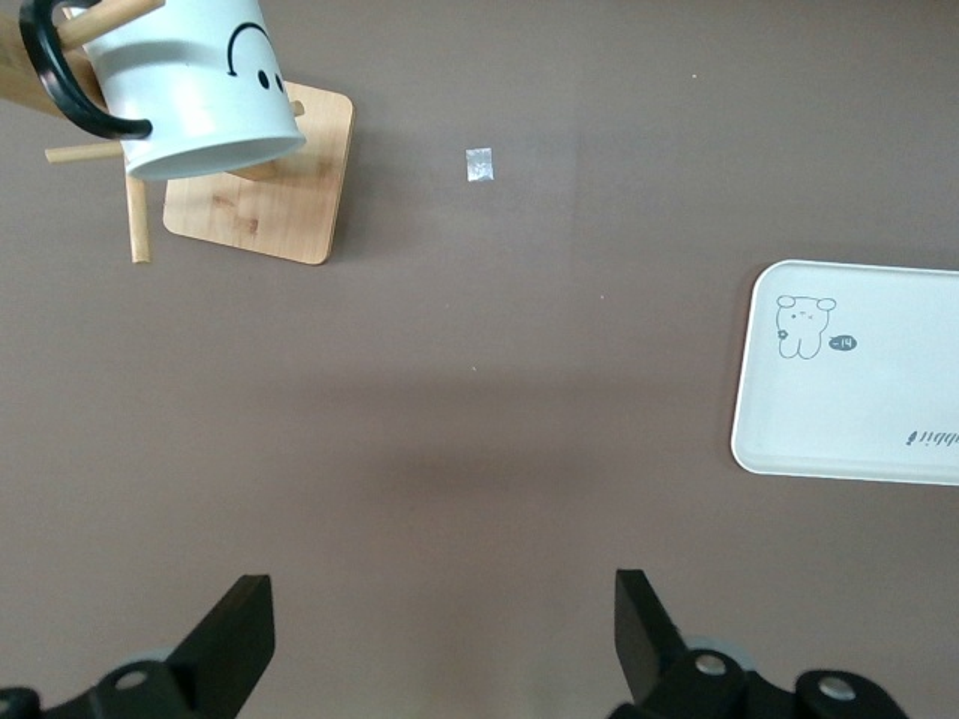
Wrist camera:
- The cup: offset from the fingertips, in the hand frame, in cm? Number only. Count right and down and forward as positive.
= [-13.1, -19.1, 12.7]
